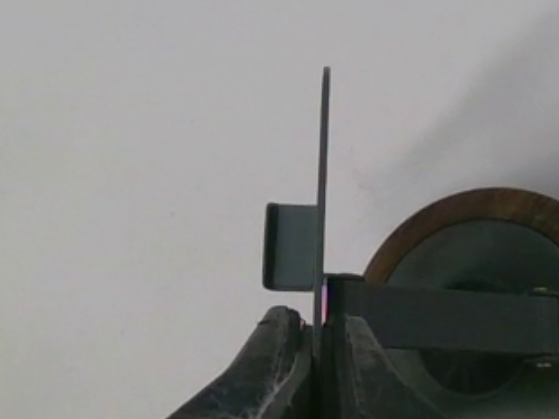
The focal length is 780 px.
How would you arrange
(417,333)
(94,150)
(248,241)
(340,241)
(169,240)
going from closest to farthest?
1. (417,333)
2. (340,241)
3. (248,241)
4. (169,240)
5. (94,150)

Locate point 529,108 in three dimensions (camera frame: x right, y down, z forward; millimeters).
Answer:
(81, -32, 248)

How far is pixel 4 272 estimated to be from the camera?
372 millimetres

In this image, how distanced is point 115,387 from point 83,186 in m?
0.093

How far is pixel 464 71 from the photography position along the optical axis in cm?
26.4

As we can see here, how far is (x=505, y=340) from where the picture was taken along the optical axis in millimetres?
202

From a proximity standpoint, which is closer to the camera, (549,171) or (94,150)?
(549,171)

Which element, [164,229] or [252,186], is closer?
[252,186]

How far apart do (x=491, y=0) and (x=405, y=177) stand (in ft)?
0.220

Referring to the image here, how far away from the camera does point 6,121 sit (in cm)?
39.4

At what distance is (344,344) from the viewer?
0.411 feet

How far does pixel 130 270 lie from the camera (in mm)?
329

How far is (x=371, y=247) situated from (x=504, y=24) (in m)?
0.088

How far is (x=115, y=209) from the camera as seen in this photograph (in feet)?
1.118

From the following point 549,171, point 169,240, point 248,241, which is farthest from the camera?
point 169,240

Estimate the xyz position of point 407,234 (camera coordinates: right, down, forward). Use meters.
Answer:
(0.043, 0.009, 0.255)

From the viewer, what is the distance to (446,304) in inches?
7.75

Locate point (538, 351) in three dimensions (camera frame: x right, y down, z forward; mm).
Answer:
(71, 39, 207)

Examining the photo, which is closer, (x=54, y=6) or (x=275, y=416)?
(x=275, y=416)

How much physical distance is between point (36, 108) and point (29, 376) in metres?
0.128

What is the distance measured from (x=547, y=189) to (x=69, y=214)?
0.700 feet

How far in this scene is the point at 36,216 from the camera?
368 millimetres

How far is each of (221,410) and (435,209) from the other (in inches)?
6.62
